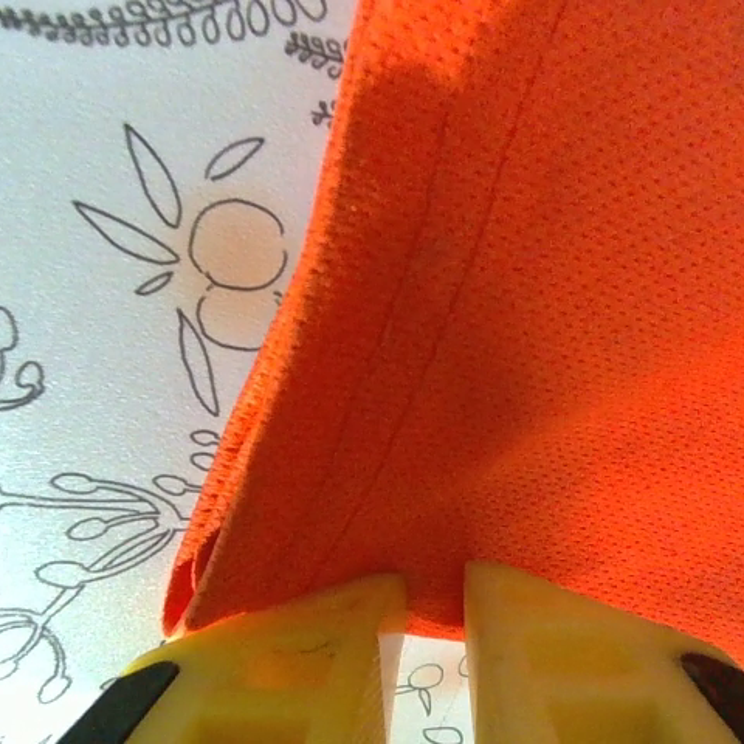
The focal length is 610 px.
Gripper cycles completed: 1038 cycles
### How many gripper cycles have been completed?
1038 cycles

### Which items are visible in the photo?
Orange fabric, a white surface with plant drawings, and yellow gripper fingers.

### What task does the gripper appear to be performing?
It appears to be handling a piece of fabric, possibly to fold or spread it.

### Alignment to the t-shirt at pixel [614, 310], two components please: lateral and vertical. Reply in plain English.
You point straight at the t-shirt at pixel [614, 310] after moving 2.4 centimeters right and 4.4 centimeters up.

### How far forward is the t-shirt at pixel [614, 310], measured from the fingertips along where the gripper points? Reply in plain English.
The fingertips would draw level with the t-shirt at pixel [614, 310] after a forward move of 0.7 centimeters.

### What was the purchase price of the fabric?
The photo cannot show its price.

